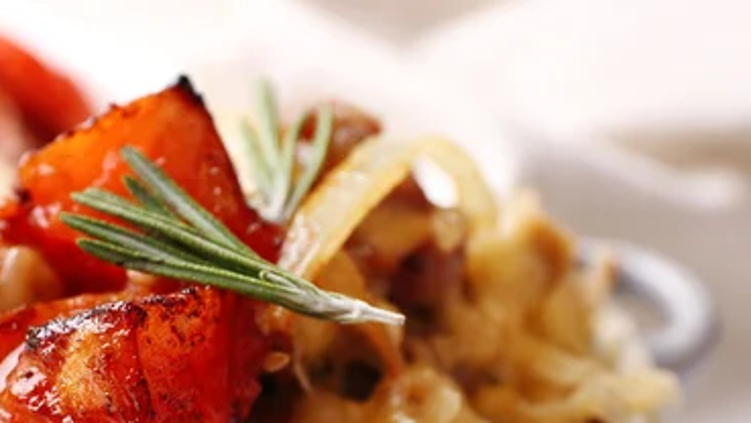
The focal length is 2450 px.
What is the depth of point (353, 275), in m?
0.29
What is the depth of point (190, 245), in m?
0.28
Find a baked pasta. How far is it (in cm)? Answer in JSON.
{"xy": [198, 387], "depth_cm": 26.7}
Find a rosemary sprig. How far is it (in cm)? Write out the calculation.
Pixel: (198, 245)
Endpoints: (76, 196), (401, 322)
Size in pixels = sqrt((401 - 76)**2 + (322 - 196)**2) = 349 px
Actual size ~ 3.9 cm
Depth = focal length * actual size / size in pixels = 2450 * 3.9 / 349 = 27.4 cm
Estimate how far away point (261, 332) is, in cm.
27.9
